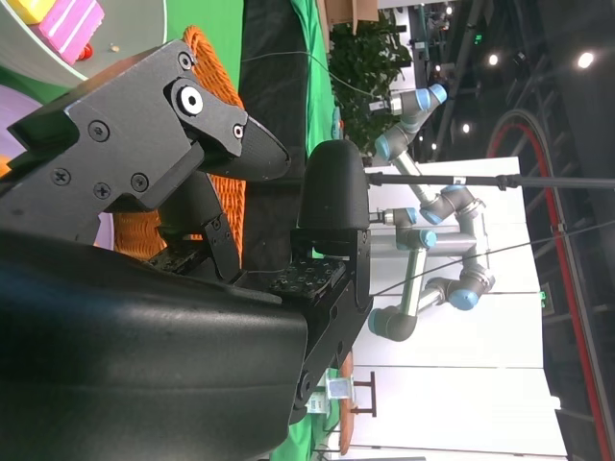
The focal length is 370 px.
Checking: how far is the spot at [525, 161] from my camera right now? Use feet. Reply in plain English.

The depth of the spot at [525, 161] is 15.8 feet.

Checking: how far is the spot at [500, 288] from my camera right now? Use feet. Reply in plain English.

The depth of the spot at [500, 288] is 6.4 feet.

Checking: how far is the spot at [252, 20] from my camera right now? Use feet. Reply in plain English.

The depth of the spot at [252, 20] is 3.9 feet.

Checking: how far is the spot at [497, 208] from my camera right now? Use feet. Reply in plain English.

The depth of the spot at [497, 208] is 6.6 feet.

